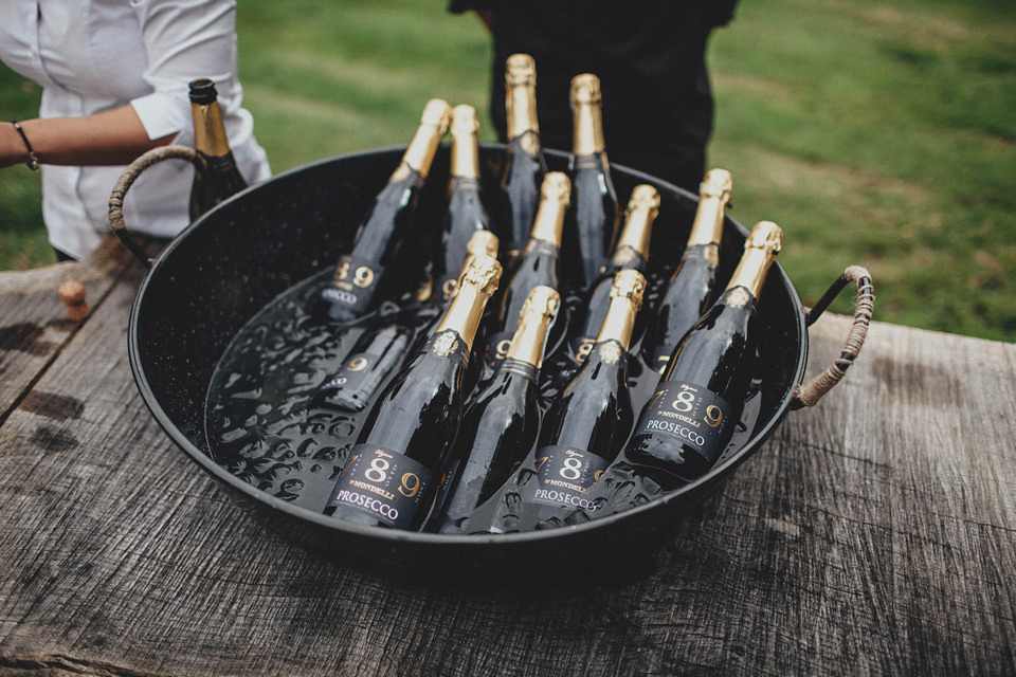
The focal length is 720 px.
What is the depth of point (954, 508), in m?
0.714
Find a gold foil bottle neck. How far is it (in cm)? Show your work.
Pixel: (471, 297)
Opposite edges: (456, 331), (490, 256)
Apparent size = √((490 - 456)² + (331 - 256)²) = 82 px
True size ≈ 8.4 cm
Depth = focal length × true size / apparent size = 720 × 8.4 / 82 = 73.8 cm
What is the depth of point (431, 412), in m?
0.695
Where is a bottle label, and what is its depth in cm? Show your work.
Pixel: (381, 485)
Opposite edges: (341, 476), (422, 494)
Apparent size = √((422 - 341)² + (494 - 476)²) = 83 px
True size ≈ 6.6 cm
Depth = focal length × true size / apparent size = 720 × 6.6 / 83 = 57.3 cm
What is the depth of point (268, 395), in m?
0.733
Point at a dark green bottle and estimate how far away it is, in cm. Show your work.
Pixel: (415, 419)
Opposite edges: (364, 523), (491, 258)
Apparent size = √((491 - 364)² + (523 - 258)²) = 294 px
True size ≈ 27.5 cm
Depth = focal length × true size / apparent size = 720 × 27.5 / 294 = 67.3 cm
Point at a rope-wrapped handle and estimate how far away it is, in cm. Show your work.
Pixel: (852, 337)
Opposite edges: (813, 405), (866, 269)
Apparent size = √((866 - 813)² + (405 - 269)²) = 146 px
True size ≈ 11.9 cm
Depth = focal length × true size / apparent size = 720 × 11.9 / 146 = 58.7 cm
